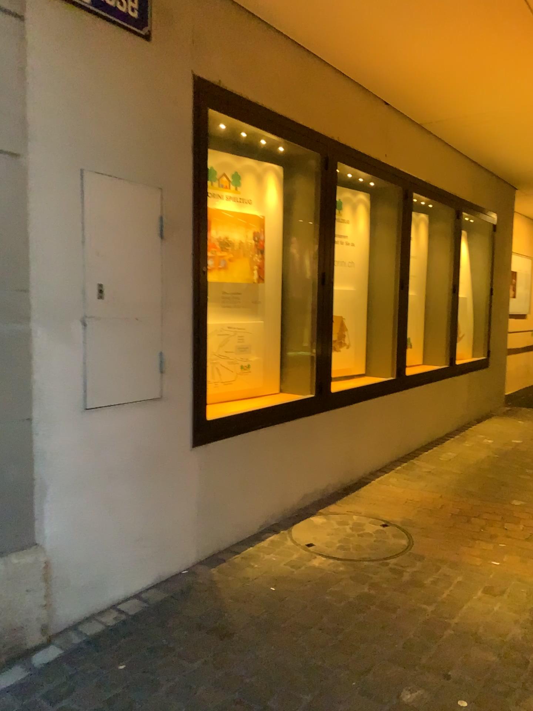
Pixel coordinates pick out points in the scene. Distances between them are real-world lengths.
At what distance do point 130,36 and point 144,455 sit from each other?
1.68 meters

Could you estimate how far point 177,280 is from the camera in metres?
2.59

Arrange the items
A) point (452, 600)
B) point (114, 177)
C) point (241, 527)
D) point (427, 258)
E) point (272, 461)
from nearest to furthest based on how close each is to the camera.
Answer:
point (114, 177) < point (452, 600) < point (241, 527) < point (272, 461) < point (427, 258)

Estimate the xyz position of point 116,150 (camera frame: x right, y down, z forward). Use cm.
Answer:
(-58, -76, 228)

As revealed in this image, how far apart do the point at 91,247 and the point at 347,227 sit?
268cm

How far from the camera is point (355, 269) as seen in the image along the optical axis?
454cm

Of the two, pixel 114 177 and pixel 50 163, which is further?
pixel 114 177

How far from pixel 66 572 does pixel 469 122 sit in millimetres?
4058

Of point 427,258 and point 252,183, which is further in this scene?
point 427,258

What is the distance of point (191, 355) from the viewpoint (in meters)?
2.69

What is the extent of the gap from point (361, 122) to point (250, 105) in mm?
1209

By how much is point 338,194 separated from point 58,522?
3.17m

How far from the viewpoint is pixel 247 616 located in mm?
2285

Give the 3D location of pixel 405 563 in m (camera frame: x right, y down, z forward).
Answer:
(0.66, 1.02, 2.77)

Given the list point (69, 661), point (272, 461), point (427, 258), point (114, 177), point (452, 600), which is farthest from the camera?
point (427, 258)

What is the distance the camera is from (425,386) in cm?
498

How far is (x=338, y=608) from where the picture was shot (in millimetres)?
2350

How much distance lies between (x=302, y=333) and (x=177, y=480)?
129cm

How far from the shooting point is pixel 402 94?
3.87 meters

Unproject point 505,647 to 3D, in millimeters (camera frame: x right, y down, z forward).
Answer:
(862, 1075, 2119)

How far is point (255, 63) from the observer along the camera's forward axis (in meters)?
2.95

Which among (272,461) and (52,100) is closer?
(52,100)

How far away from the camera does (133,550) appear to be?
248cm
